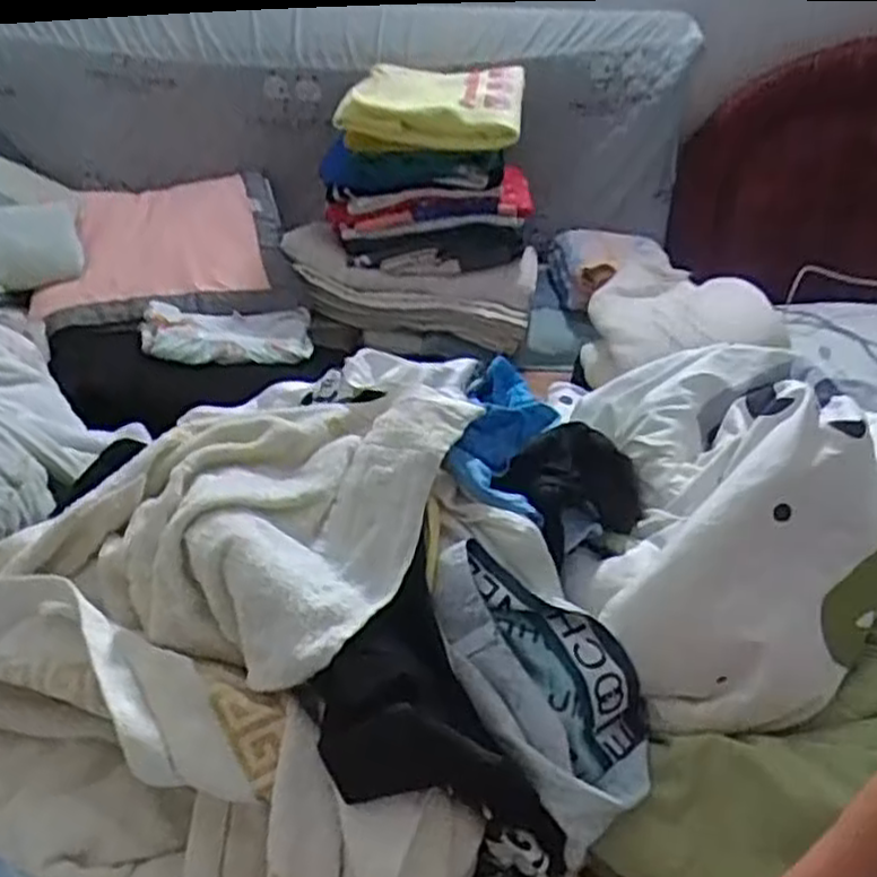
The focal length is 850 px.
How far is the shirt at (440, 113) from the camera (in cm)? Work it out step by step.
Edge pixels: (336, 107), (522, 107)
Actual size: about 28.2 cm
Apparent size = 522 - 336 = 186 px
Distance from the camera = focal length * actual size / apparent size = 850 * 28.2 / 186 = 128.9 cm
